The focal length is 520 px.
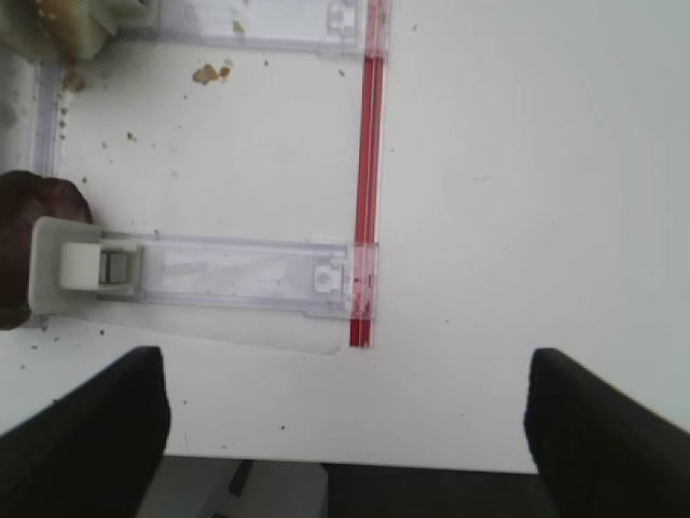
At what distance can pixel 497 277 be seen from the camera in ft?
0.878

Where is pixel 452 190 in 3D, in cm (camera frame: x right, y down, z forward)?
(5.3, -2.7, 26.9)

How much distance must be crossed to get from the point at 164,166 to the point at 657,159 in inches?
9.86

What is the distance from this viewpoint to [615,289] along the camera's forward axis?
26.9 centimetres

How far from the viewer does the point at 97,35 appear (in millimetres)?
235

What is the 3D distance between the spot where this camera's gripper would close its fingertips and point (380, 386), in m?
0.151

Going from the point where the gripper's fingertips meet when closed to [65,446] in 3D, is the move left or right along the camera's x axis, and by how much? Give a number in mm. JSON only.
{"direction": "left", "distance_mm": 42}

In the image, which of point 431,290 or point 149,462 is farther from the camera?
point 431,290

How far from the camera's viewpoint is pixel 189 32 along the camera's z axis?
0.880 feet

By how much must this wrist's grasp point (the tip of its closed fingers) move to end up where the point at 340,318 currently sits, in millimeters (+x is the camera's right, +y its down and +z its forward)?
(-4, 5, 145)

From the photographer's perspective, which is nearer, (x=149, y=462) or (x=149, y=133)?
(x=149, y=462)

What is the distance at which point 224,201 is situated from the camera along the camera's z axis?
0.266 metres

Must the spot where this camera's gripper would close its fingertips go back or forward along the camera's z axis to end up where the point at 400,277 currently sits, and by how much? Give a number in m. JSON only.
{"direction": "forward", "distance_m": 0.147}

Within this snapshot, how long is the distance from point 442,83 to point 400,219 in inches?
2.87

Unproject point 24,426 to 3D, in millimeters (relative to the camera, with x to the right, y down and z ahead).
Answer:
(-51, 29, 84)

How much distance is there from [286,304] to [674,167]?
0.210 metres

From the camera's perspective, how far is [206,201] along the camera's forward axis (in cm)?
26.6

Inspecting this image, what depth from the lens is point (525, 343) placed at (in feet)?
0.874

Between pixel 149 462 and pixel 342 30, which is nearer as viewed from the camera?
pixel 149 462

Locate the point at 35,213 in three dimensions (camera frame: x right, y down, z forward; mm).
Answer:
(-124, -12, 211)

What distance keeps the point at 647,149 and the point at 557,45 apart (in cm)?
7.0

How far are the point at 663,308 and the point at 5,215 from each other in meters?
0.303

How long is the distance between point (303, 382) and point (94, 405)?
0.180 metres

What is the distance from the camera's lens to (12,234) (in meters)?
0.207

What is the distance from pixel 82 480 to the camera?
3.35 inches
